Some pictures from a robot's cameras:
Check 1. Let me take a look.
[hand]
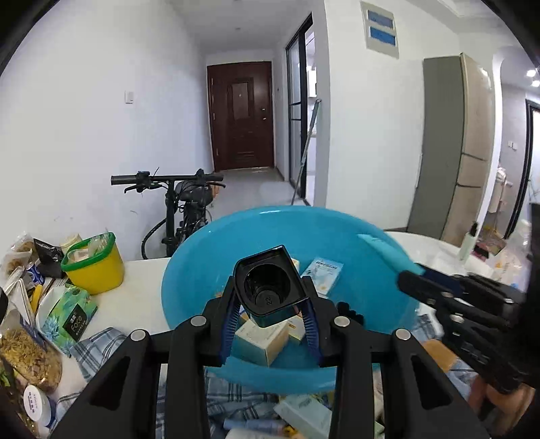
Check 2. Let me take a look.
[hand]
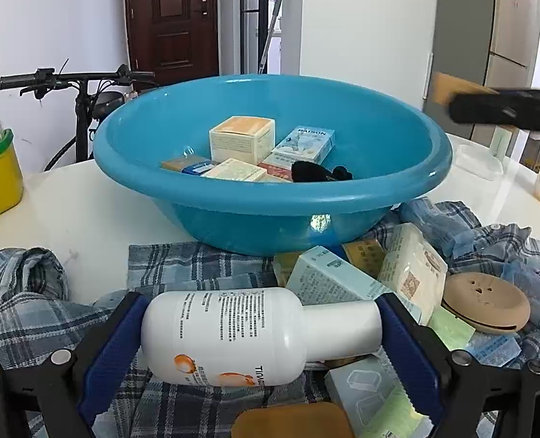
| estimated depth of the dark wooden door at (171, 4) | 2.91 m |
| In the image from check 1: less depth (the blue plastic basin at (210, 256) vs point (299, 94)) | The blue plastic basin at (210, 256) |
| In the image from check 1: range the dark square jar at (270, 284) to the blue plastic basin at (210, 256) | 0.24 m |
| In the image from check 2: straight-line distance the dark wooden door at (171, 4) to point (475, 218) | 4.07 m |
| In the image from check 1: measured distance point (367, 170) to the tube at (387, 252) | 1.53 m |
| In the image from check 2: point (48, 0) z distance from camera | 0.83 m |
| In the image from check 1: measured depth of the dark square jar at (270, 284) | 0.11 m |
